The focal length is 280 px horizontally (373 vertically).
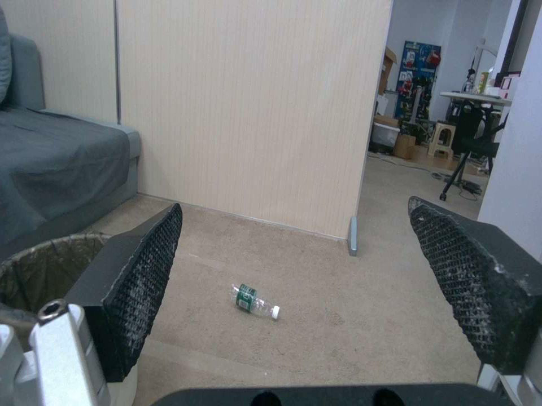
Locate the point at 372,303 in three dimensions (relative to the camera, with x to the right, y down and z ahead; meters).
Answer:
(0.390, 0.295, 1.078)

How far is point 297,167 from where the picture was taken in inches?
56.91

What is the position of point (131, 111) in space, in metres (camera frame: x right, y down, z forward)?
(-0.783, -0.379, 1.502)

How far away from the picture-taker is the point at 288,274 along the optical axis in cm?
115.0

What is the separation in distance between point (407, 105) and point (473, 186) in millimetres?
3414

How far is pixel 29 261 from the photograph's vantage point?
55.5 centimetres

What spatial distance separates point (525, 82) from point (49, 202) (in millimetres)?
2036

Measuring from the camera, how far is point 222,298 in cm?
97.0

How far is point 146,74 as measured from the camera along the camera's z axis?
4.729 ft

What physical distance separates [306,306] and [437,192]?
7.466ft

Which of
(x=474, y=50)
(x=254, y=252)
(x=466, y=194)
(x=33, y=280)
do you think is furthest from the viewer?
(x=474, y=50)

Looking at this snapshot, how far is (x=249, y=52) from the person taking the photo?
134.6 cm

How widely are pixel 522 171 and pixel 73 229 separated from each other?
2.03m

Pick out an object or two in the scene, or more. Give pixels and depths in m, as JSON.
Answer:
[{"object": "bottle", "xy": [254, 301], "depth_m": 0.920}]

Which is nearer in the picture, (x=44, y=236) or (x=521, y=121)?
(x=44, y=236)

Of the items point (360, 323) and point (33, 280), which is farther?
point (360, 323)

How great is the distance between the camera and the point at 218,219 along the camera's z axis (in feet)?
4.84

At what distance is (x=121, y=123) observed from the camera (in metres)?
1.53
